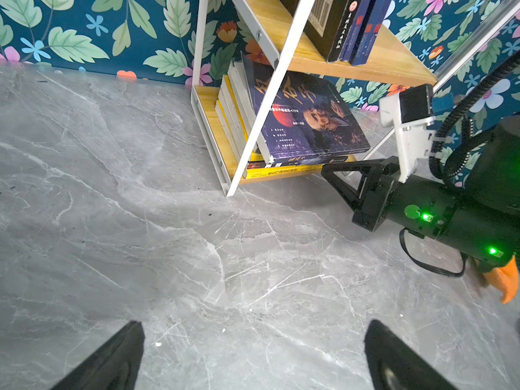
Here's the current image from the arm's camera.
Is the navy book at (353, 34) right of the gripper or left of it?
right
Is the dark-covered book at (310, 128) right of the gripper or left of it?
right
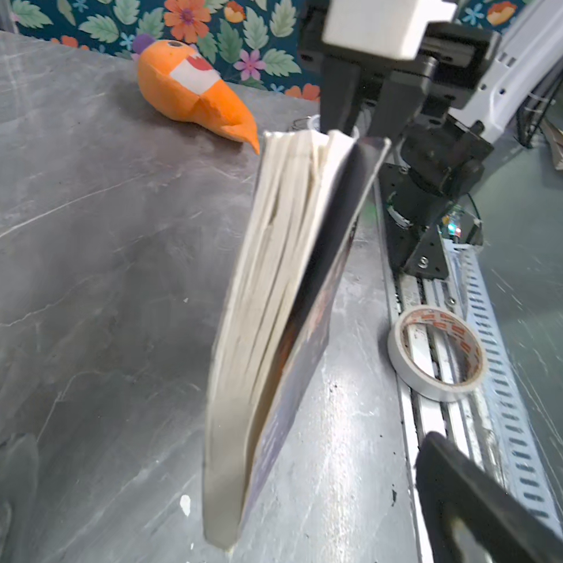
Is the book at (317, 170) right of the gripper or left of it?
right
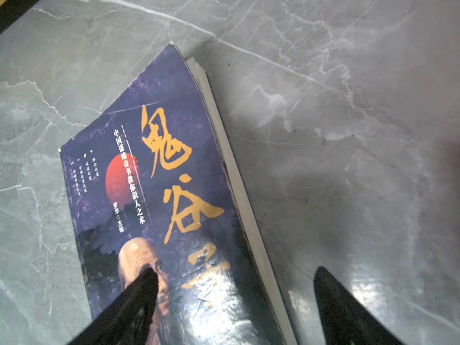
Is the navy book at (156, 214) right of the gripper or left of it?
left
